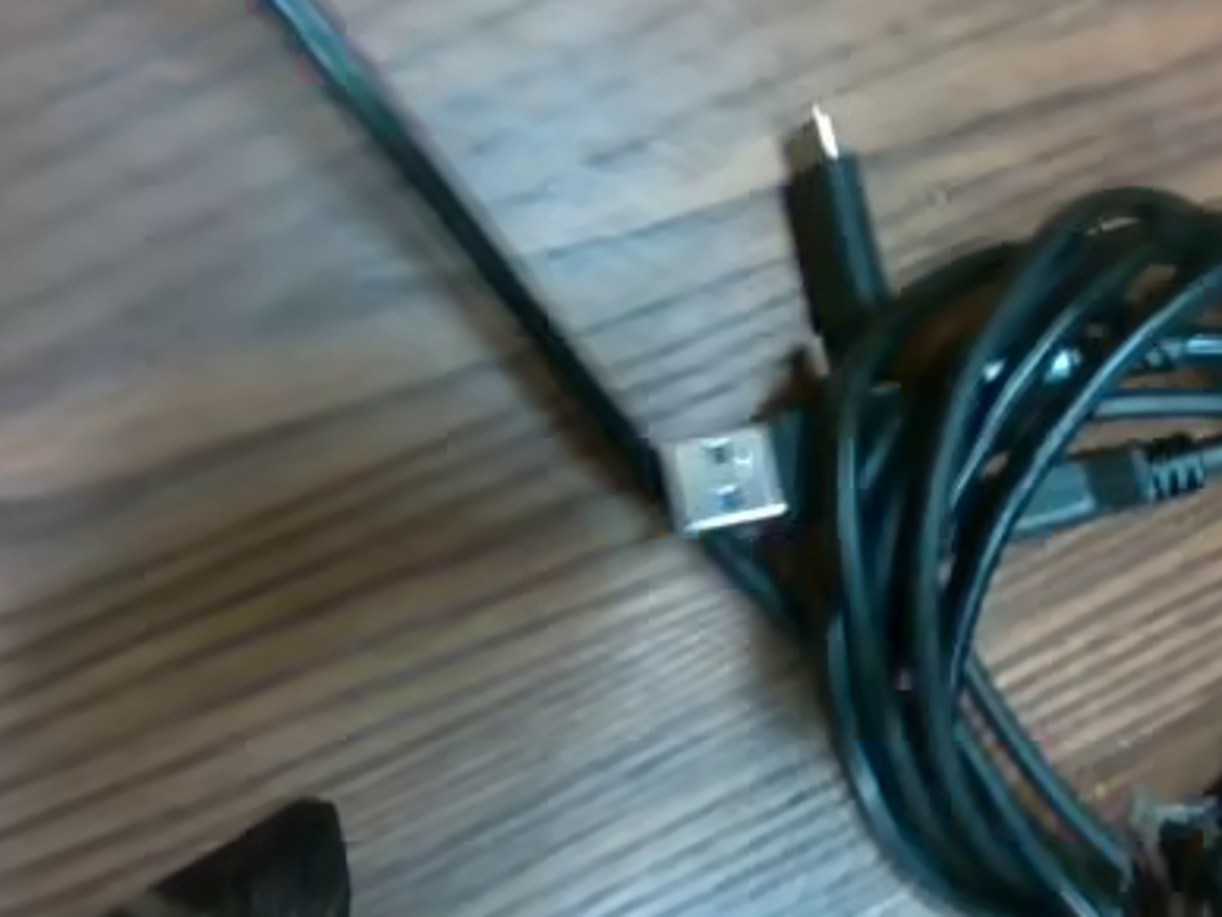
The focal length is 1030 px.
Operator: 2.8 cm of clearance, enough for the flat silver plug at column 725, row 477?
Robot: Yes.
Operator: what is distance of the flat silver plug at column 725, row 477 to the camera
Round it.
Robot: 13 cm.
